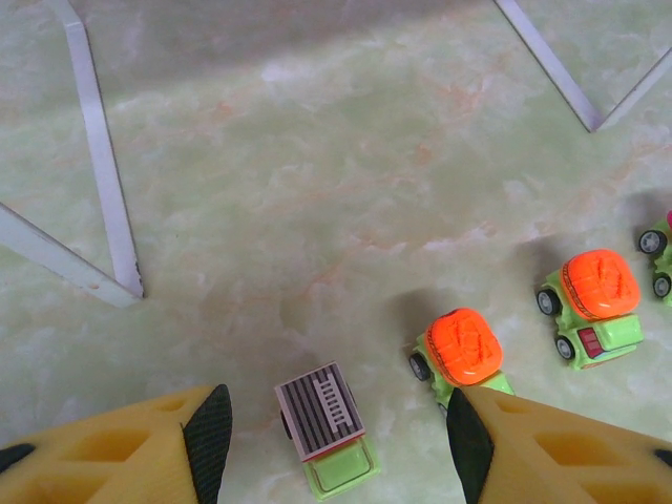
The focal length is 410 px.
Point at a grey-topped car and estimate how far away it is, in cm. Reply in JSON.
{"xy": [320, 415], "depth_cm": 15.3}
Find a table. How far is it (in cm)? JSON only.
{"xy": [316, 179], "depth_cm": 23.3}
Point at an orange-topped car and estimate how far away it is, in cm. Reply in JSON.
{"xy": [464, 348], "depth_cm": 16.4}
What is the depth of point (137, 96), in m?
0.252
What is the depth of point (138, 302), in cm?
20.4
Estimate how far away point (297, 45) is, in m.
0.270
